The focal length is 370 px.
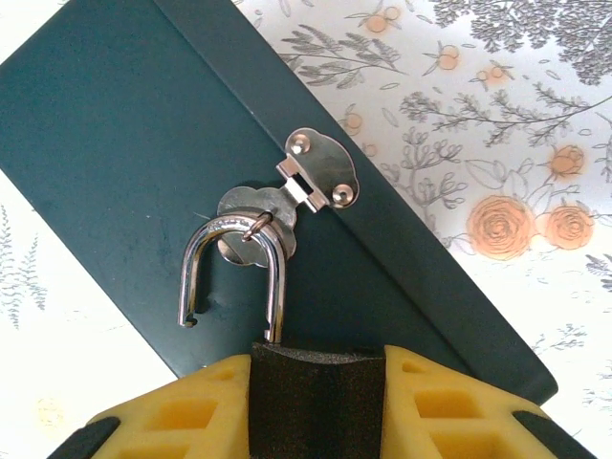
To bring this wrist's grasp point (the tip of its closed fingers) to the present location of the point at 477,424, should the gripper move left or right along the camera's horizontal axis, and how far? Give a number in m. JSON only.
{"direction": "right", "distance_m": 0.026}

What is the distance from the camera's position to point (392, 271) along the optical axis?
0.349ft

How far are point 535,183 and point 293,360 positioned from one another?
0.681ft

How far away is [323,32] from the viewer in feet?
0.728

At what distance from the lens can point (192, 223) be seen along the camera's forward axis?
0.361 feet

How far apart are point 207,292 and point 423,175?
15.6cm

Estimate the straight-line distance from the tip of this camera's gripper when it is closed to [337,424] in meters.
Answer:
0.022

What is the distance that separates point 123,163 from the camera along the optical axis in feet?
0.365

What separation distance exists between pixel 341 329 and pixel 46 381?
0.213 meters

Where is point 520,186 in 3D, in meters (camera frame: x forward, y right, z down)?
(0.220, 0.126, -0.025)

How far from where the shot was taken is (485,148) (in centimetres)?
22.0

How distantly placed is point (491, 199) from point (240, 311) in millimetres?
175

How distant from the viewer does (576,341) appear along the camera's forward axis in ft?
0.720

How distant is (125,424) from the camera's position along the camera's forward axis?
0.200 feet

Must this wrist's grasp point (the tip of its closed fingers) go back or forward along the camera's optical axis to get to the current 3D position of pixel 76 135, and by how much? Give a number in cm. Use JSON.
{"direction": "forward", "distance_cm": 1.9}

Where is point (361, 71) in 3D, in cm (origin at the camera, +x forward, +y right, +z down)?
(22.2, 3.2, -9.4)

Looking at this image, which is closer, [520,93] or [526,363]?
[526,363]

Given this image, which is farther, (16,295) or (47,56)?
(16,295)

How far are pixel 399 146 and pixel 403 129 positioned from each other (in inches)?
0.41

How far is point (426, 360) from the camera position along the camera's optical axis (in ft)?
0.273

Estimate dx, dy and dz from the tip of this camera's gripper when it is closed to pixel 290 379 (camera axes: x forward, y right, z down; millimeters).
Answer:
(-20, -5, -6)

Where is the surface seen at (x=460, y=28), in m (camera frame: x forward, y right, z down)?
(0.221, 0.091, -0.120)

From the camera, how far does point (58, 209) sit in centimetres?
11.4

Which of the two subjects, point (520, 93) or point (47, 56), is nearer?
point (47, 56)
